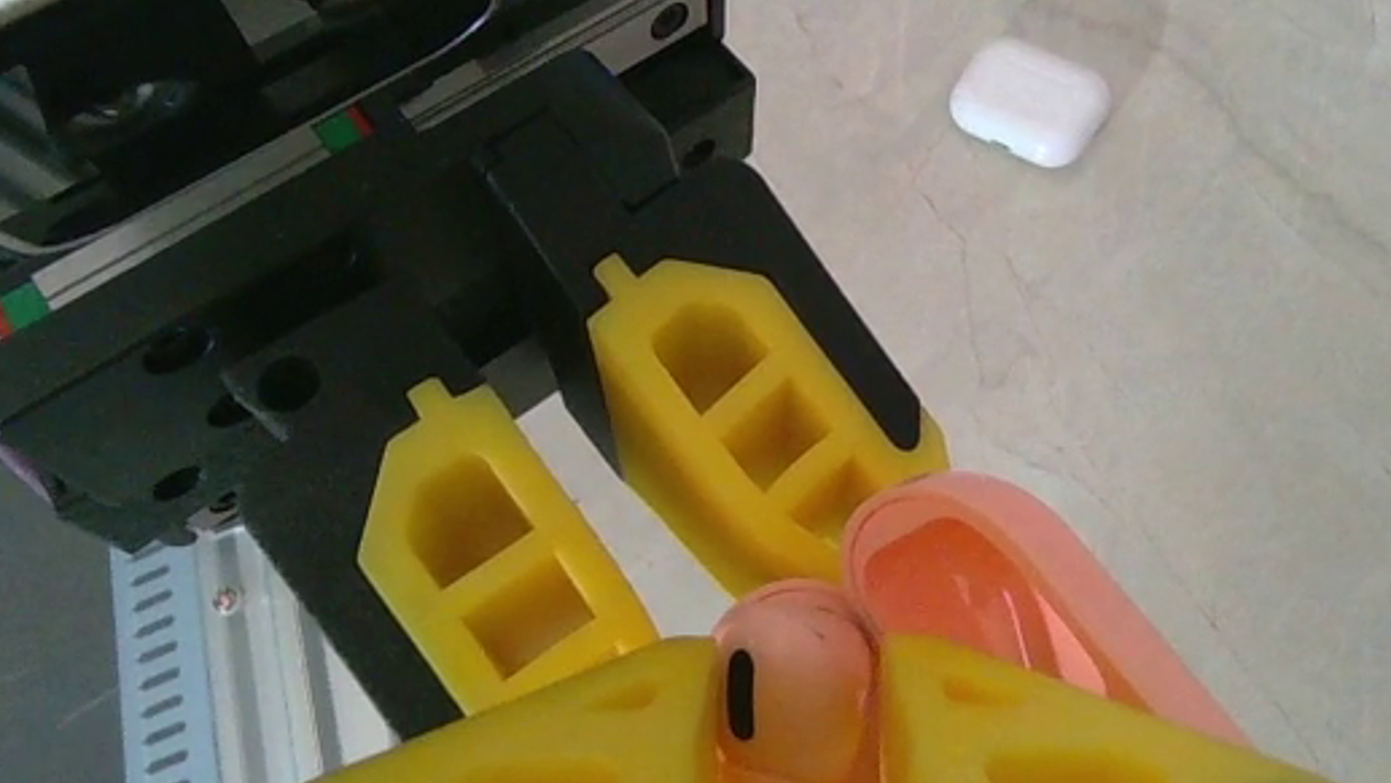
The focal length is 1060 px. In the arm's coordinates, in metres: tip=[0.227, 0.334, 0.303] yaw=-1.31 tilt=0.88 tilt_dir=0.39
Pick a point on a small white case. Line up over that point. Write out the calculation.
Small white case: at (1023, 100)
Spot straight below the gripper: (803, 693)
Error right in the image ~ 0.051 m
Error up in the image ~ 0.235 m
Image right, in the arm's axes = (cos(yaw), sin(yaw)) = (cos(-1.31), sin(-1.31)) = (0.258, -0.966)
Image up, in the arm's axes = (-sin(yaw), cos(yaw)) = (0.966, 0.258)
Move = error right * image right + error up * image up = 0.051 * (0.258, -0.966) + 0.235 * (0.966, 0.258) = (0.240, 0.011) m
Goal = tip + move = (0.227, 0.334) + (0.240, 0.011) = (0.467, 0.345) m
Length of the move = sqrt(0.240**2 + 0.011**2) = 0.240 m
Already lined up (within 0.02 m)? 0.240 >= 0.02, so no
